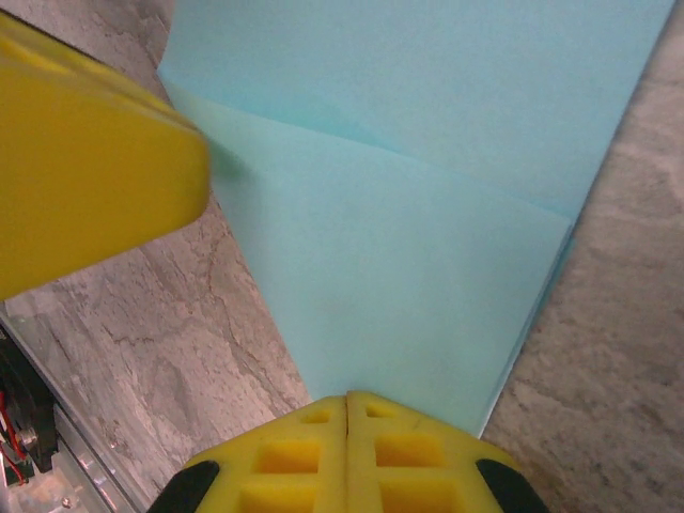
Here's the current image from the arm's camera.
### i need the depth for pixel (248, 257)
Roughly 10.8 cm

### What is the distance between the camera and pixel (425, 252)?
Roughly 7.4 cm

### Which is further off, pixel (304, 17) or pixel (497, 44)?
Pixel (304, 17)

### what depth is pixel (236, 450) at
Roughly 6.8 cm

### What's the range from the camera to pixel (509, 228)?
Roughly 6.4 cm

